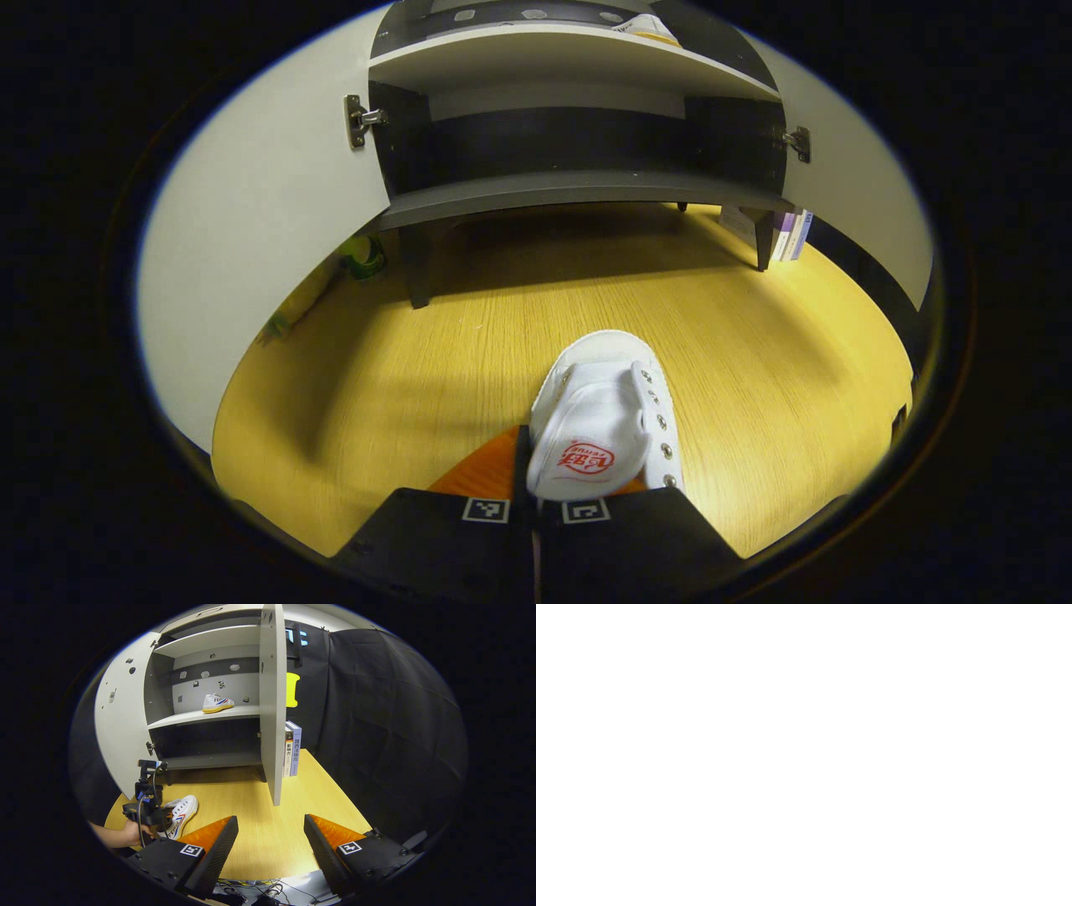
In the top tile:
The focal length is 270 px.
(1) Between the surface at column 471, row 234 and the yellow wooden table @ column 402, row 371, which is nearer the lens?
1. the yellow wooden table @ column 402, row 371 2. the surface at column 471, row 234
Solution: 1
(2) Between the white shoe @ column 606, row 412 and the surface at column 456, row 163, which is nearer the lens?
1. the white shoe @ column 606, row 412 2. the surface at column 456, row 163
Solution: 1
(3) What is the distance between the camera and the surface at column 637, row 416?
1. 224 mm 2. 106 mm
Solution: 2
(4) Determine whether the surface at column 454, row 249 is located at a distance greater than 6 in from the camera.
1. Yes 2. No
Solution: 1
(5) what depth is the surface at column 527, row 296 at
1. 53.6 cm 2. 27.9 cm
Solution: 2
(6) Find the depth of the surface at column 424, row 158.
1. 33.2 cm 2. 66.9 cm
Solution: 1
